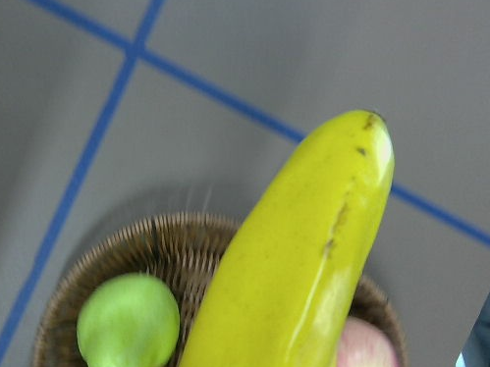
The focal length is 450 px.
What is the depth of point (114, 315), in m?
0.288
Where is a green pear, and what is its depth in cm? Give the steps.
Pixel: (129, 320)
Endpoints: (80, 353), (175, 304)
Apparent size = sqrt((175 - 80)^2 + (353 - 304)^2) = 107 px
Actual size ≈ 7.1 cm
Distance from the camera = focal length * actual size / apparent size = 450 * 7.1 / 107 = 29.9 cm
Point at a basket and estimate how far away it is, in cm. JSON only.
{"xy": [179, 248], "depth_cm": 36.0}
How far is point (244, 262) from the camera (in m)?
0.139
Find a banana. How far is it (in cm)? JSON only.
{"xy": [257, 357], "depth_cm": 12.2}
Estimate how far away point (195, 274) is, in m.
0.365
